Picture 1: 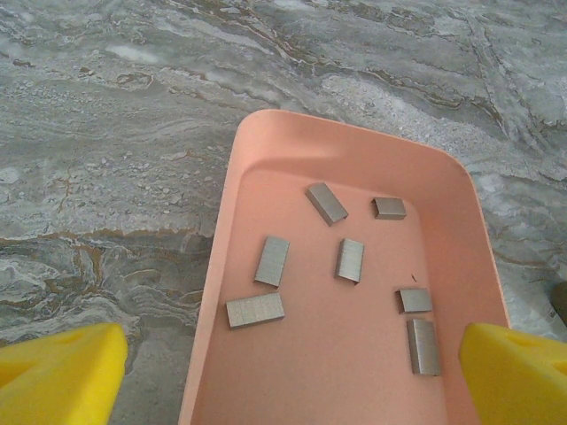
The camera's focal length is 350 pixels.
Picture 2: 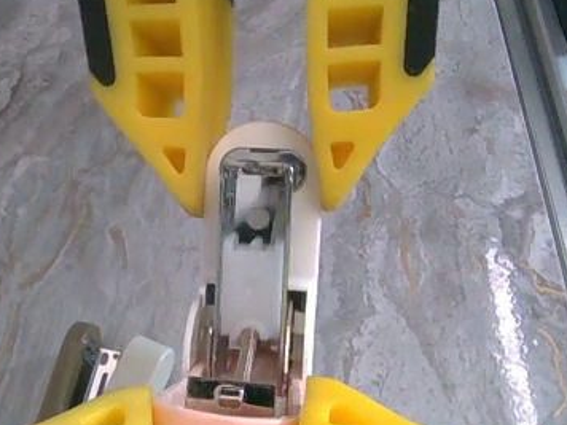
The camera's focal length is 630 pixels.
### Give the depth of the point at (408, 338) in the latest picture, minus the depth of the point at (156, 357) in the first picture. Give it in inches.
4.6

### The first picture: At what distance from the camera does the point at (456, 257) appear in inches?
7.2

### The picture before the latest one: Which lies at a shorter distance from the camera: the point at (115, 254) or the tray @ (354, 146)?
point at (115, 254)

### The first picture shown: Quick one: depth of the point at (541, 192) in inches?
10.6

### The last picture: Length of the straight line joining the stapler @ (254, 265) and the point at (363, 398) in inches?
1.9

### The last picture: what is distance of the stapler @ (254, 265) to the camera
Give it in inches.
5.2

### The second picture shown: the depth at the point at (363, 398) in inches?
3.4

